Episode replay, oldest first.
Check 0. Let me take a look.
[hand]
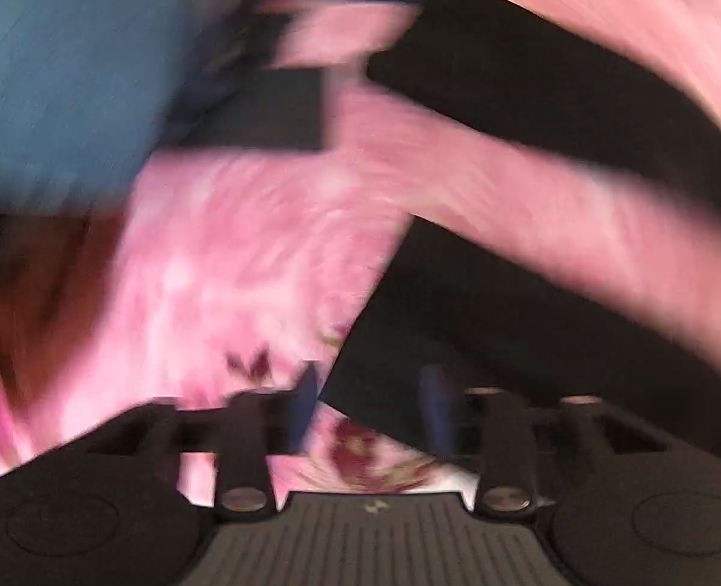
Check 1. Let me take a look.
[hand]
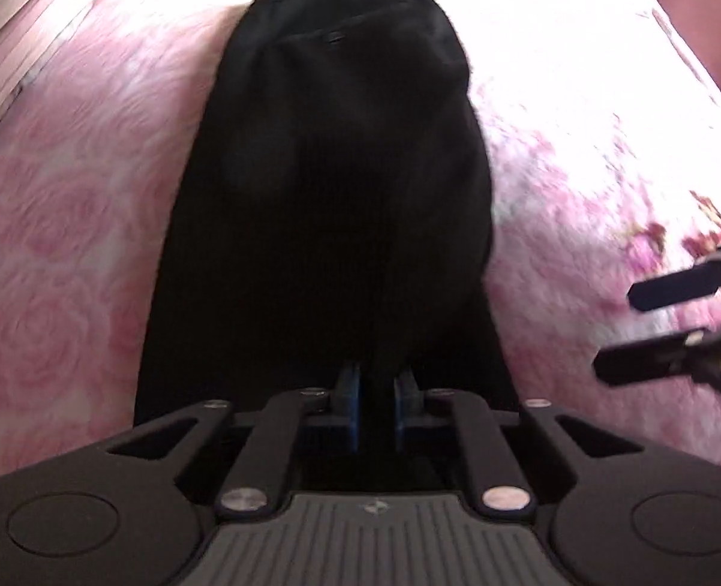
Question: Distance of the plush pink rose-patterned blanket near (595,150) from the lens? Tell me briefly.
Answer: 32.6 cm.

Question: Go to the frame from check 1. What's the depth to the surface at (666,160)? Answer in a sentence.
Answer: It's 31.8 cm away.

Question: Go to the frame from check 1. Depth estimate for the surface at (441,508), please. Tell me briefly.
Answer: 6.2 cm or so.

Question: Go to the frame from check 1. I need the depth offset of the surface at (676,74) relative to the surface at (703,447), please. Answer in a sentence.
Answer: It's 16.1 cm deeper.

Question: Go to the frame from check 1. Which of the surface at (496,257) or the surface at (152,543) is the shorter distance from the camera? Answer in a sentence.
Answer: That would be the surface at (152,543).

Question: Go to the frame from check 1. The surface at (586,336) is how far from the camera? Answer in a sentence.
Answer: It's about 25.6 cm away.

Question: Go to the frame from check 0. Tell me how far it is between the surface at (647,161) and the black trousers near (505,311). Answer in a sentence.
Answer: My estimate is 21.4 cm.

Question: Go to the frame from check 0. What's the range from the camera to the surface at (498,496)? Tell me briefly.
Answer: Approximately 6.3 cm.

